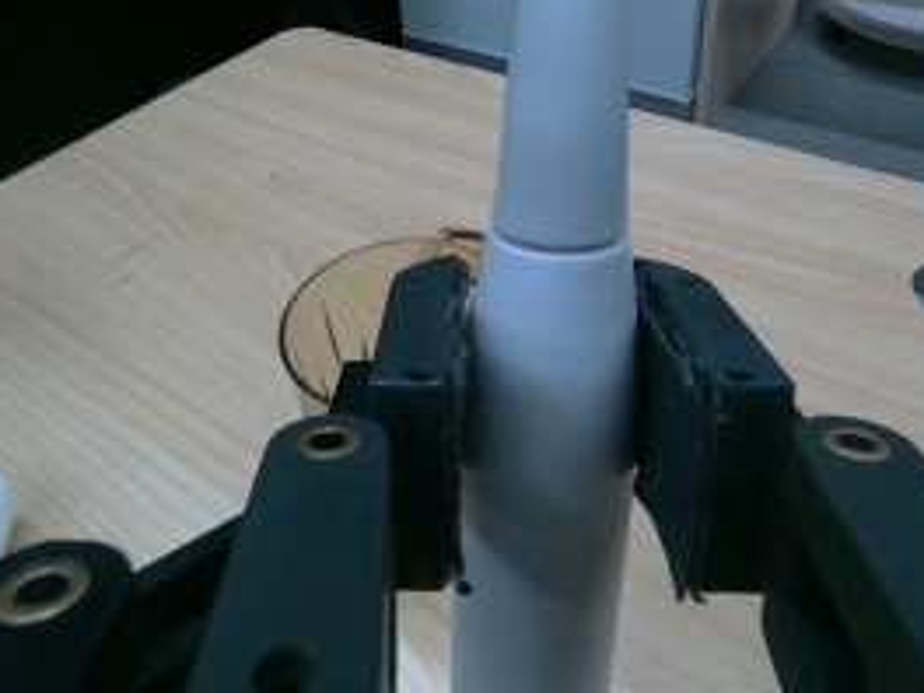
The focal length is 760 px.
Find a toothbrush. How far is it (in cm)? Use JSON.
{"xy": [561, 292], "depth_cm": 8.6}
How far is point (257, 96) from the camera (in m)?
0.57
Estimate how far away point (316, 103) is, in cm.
55.6
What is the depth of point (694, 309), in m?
0.09
